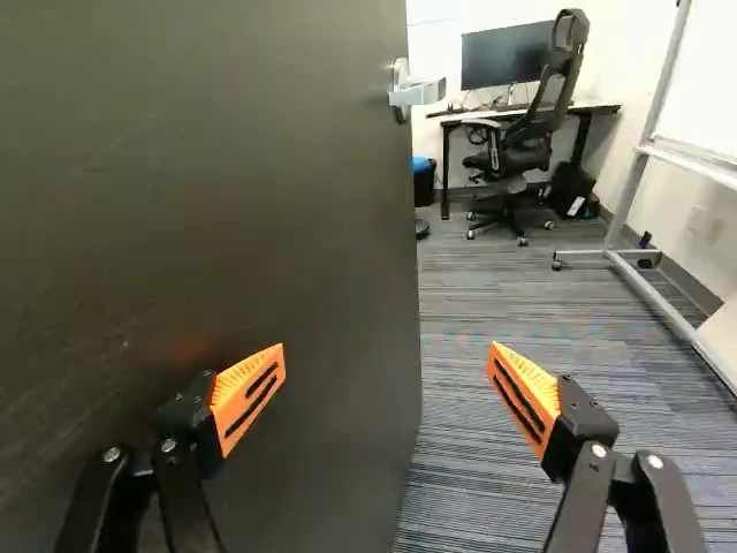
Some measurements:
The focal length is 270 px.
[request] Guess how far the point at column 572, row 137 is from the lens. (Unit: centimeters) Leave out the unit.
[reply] 239.4
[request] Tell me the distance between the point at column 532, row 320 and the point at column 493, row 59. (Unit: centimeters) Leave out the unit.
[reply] 197.4
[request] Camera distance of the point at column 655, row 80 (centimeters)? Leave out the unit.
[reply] 156.2
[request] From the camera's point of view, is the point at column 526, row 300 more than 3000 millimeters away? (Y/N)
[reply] N
